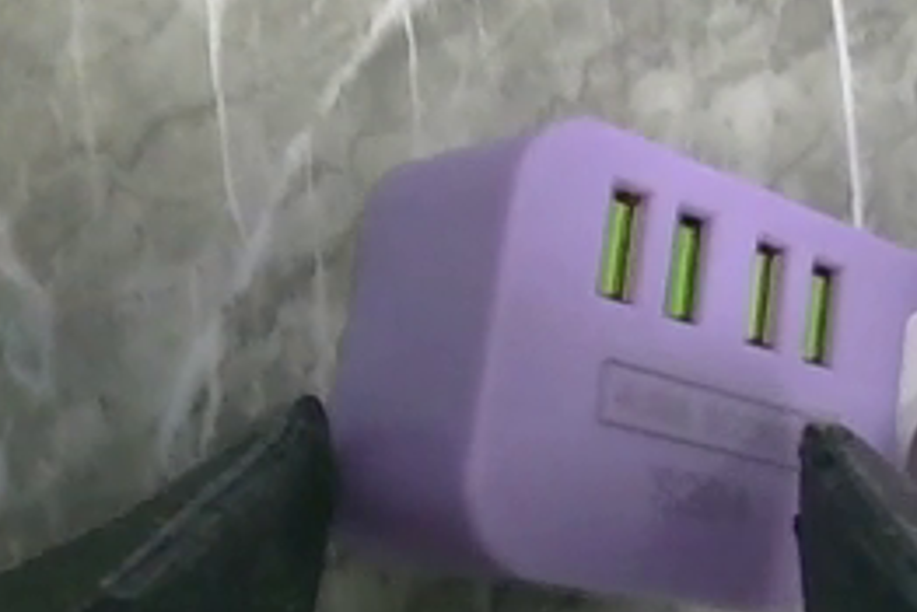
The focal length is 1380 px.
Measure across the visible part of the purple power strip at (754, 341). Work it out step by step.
True size ≈ 4.7 cm
Opposite edges: (706, 602), (781, 196)
Apparent size = √((781 − 706)² + (602 − 196)²) = 413 px
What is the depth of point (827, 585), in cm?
12.7
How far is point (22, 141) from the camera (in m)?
0.138
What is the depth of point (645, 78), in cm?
19.2
